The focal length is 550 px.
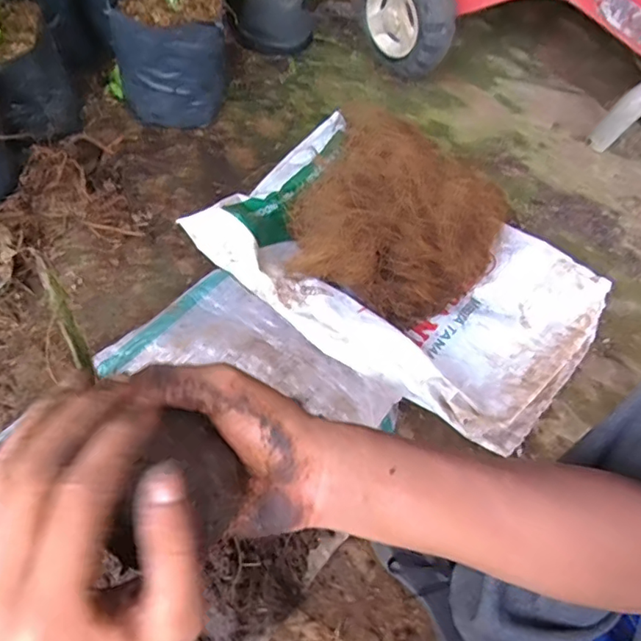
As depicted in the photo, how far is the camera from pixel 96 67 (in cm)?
83.4

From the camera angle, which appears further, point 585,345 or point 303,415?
point 585,345

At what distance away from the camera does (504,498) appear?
285mm

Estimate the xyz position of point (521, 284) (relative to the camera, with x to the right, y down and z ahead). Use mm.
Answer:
(271, -48, 736)

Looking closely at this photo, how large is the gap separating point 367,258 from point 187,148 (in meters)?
0.365

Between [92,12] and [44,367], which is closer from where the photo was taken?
[44,367]

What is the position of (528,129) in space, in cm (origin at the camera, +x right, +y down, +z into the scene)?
(34.0, -31.2, 88.9)

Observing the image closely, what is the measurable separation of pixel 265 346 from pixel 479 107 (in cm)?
56.2

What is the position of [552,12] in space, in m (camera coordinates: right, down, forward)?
(0.408, -0.542, 0.959)

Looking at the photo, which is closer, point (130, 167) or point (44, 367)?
point (44, 367)

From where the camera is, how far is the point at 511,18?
39.30 inches

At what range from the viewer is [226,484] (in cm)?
24.1

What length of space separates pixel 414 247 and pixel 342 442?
0.416m

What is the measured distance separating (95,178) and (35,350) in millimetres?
258

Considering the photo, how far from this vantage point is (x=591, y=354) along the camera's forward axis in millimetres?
716

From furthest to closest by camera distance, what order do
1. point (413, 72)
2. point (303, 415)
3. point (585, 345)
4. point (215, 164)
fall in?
point (413, 72) → point (215, 164) → point (585, 345) → point (303, 415)

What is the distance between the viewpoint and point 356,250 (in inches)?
23.14

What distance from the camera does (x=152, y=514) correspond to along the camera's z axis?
0.607ft

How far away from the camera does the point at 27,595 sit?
0.173 m

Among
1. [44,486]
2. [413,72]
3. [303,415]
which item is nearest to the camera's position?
[44,486]

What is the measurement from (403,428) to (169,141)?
0.530 meters

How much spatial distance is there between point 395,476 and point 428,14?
74.7cm

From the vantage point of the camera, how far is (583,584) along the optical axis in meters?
0.303
